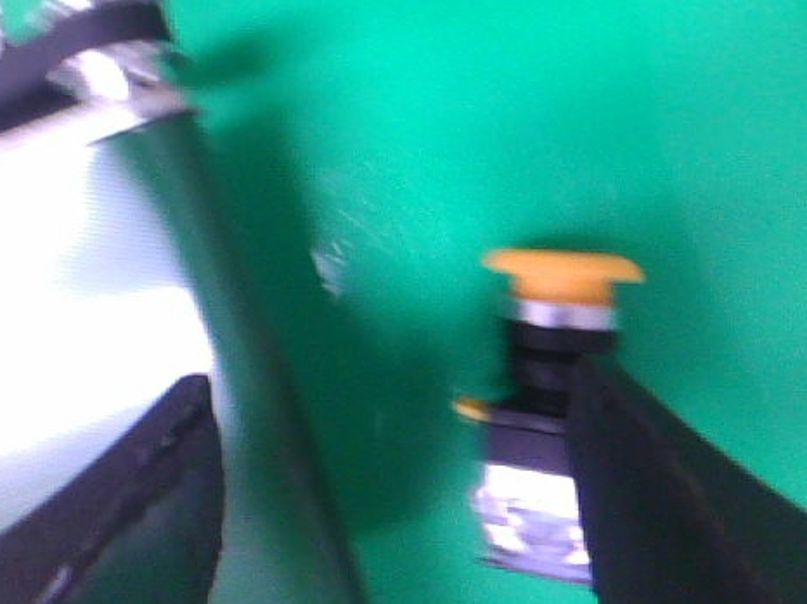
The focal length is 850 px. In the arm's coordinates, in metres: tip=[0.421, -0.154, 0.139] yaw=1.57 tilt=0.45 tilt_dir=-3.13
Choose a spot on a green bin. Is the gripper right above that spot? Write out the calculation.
Green bin: pixel (530, 12)
Going straight down, the gripper lands at: (407, 355)
Gap right in the image ≈ 0.037 m
Gap up in the image ≈ 0.095 m
Image right, in the arm's axes = (cos(yaw), sin(yaw)) = (cos(1.57), sin(1.57)) = (0.001, 1.000)
Image up, in the arm's axes = (-sin(yaw), cos(yaw)) = (-1.000, 0.001)
Move = gap right · image right + gap up · image up = 0.037 · (0.001, 1.000) + 0.095 · (-1.000, 0.001) = (-0.095, 0.037) m
New position = tip + move = (0.421, -0.154) + (-0.095, 0.037) = (0.326, -0.117) m
Distance to move = √((-0.095)² + 0.037²) = 0.102 m
Lined up (within 0.02 m)? 0.102 ≥ 0.02, so no
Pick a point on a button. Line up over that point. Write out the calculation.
Button: pixel (551, 395)
Going straight down, the gripper lands at: (407, 355)
Gap right in the image ≈ 0.035 m
Gap up in the image ≈ -0.008 m
Image right, in the arm's axes = (cos(yaw), sin(yaw)) = (cos(1.57), sin(1.57)) = (0.001, 1.000)
Image up, in the arm's axes = (-sin(yaw), cos(yaw)) = (-1.000, 0.001)
Move = gap right · image right + gap up · image up = 0.035 · (0.001, 1.000) + (-0.008) · (-1.000, 0.001) = (0.008, 0.035) m
New position = tip + move = (0.421, -0.154) + (0.008, 0.035) = (0.429, -0.119) m
Distance to move = √(0.008² + 0.035²) = 0.036 m
Lined up before the move (within 0.02 m)? 0.036 ≥ 0.02, so no
